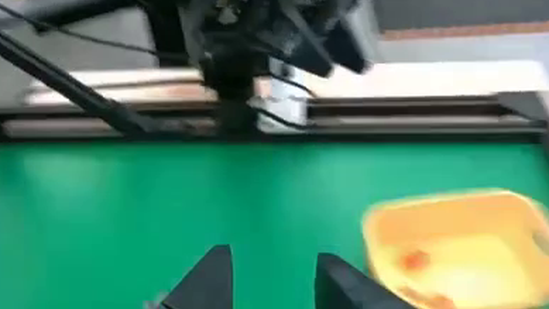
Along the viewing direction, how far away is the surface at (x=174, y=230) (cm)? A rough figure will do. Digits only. 50
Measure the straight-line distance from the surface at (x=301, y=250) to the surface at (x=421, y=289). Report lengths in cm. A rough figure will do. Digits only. 12
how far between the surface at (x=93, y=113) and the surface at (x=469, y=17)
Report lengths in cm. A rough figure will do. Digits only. 222
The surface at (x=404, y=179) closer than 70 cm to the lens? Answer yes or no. Yes.
